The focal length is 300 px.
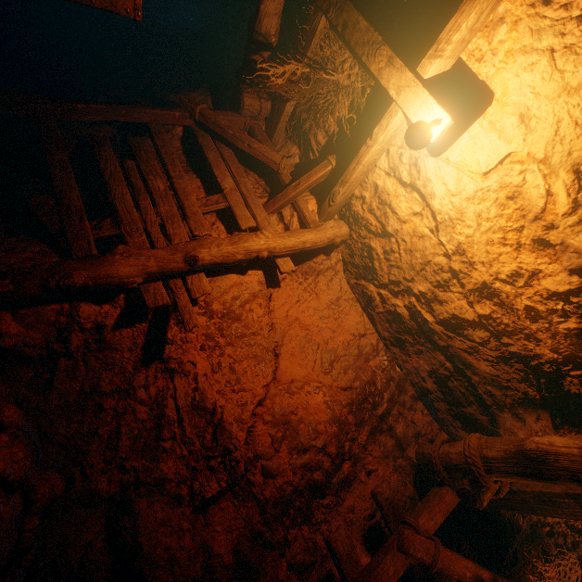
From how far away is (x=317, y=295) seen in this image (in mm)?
4931

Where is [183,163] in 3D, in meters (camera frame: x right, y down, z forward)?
(-1.79, -2.11, 4.91)

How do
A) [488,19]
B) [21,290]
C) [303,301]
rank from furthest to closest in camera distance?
[303,301]
[488,19]
[21,290]

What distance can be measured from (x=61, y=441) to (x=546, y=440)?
4.40 metres

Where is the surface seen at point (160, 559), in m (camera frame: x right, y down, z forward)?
(-1.14, 2.35, 2.59)

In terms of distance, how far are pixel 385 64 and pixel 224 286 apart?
10.4 feet

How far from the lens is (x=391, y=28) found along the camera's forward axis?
357 centimetres

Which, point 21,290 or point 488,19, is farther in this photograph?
point 488,19

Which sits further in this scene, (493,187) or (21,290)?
(493,187)

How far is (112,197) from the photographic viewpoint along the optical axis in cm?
363

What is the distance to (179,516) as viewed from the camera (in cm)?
284

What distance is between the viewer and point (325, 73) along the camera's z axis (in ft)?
13.5

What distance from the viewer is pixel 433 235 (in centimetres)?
369

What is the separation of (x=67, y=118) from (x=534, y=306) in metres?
5.94

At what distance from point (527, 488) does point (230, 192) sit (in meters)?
5.19

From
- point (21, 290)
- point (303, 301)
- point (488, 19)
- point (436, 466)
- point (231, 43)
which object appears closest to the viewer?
point (21, 290)

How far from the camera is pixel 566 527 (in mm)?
3339

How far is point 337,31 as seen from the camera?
3960 mm

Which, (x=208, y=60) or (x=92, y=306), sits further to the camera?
(x=208, y=60)

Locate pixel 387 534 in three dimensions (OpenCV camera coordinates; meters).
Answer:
(1.13, 2.84, 3.46)

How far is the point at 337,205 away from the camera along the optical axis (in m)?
4.54

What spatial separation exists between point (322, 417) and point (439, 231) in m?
2.73

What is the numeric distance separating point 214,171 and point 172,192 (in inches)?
27.8
